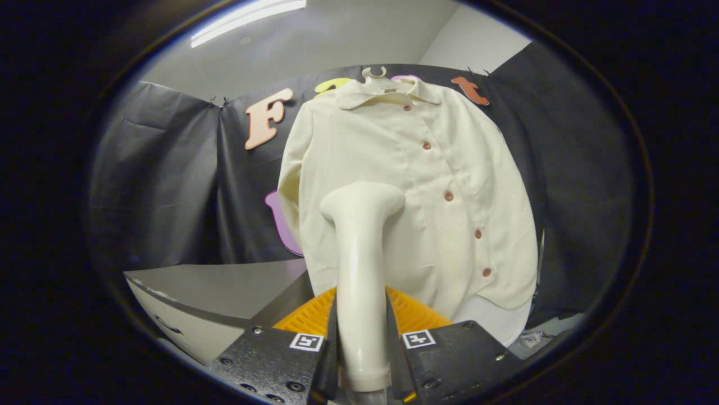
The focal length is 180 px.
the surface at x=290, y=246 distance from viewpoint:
65.9 cm
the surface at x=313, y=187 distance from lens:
27.0 cm
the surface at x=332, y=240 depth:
24.6 cm
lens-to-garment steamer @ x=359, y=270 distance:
12.4 cm
